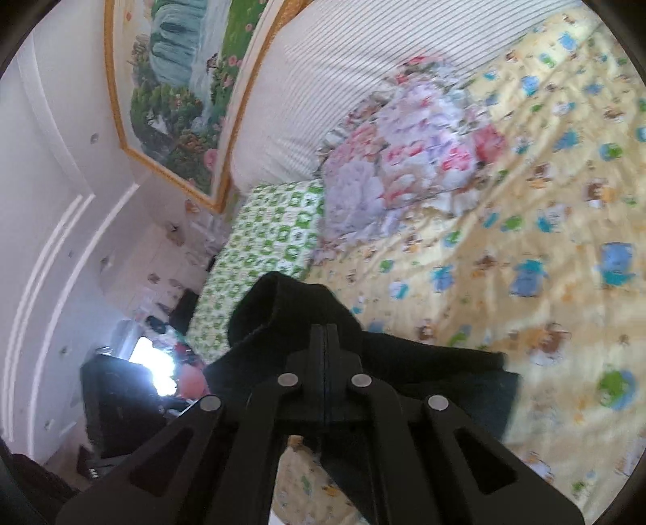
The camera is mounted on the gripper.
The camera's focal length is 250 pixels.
Is the surface at (263, 403) more distant from the camera than 20 cm? True or false? -> False
Tell me the distance between the camera and the surface at (181, 353). Report lengths in cm. Number only. -> 270
Where along the depth axis is the surface at (441, 402), counting from the camera (cm)? Number only. -> 6
In terms of distance from the camera, does the surface at (472, 191) exceed the surface at (134, 388)? True or false? -> True
Compute the depth of the surface at (173, 341) in camera coordinates. Report lengths in cm. Number only. -> 266
Could you estimate how far the surface at (118, 266) is from the camera (cm)? Number only. -> 235
